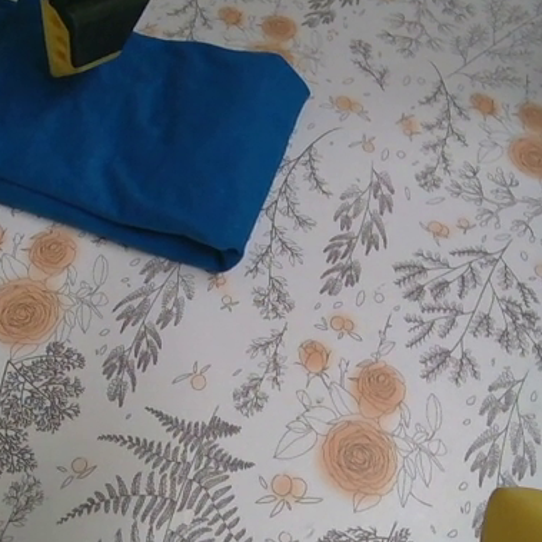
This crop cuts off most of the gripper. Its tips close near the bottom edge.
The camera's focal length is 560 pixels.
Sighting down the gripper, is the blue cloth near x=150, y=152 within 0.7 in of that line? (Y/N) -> N
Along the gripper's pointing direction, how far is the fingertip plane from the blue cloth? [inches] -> Close to 11.2 in.
